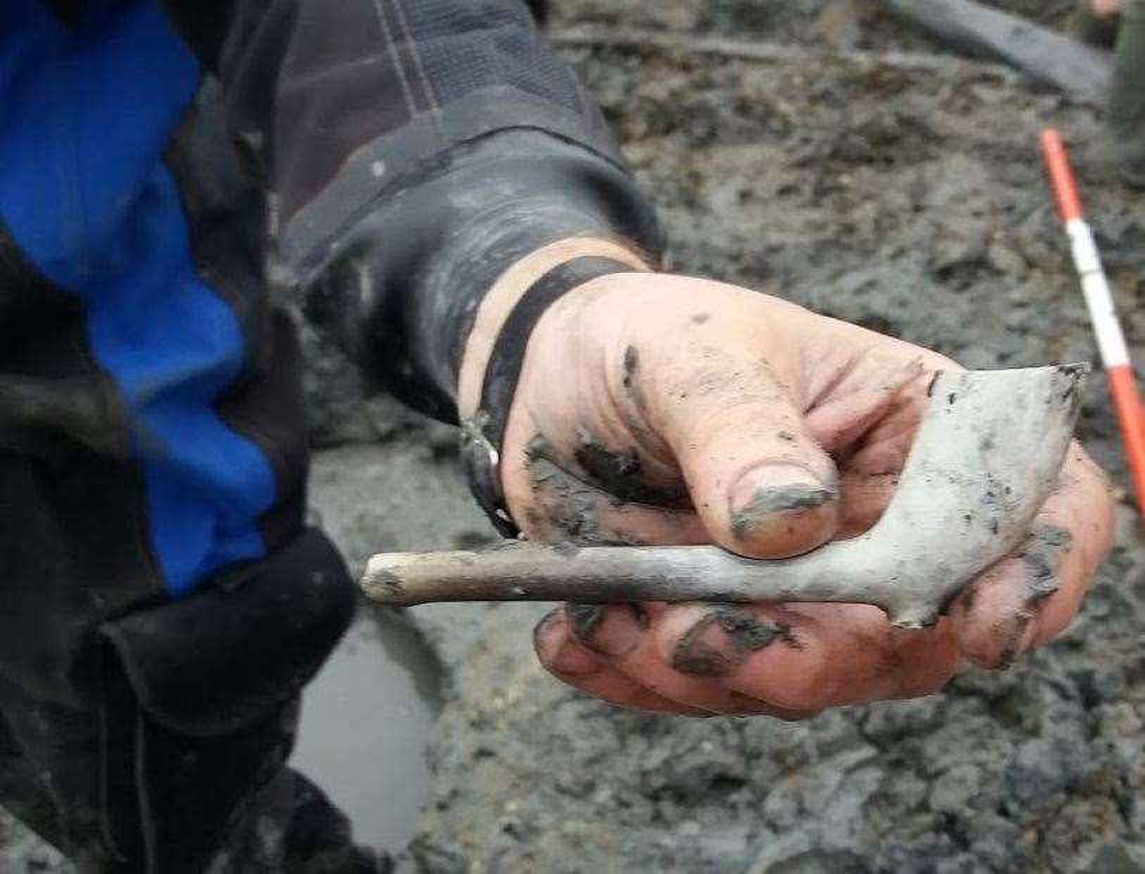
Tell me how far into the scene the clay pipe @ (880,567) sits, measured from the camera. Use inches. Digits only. 14
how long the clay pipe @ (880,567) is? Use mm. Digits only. 115
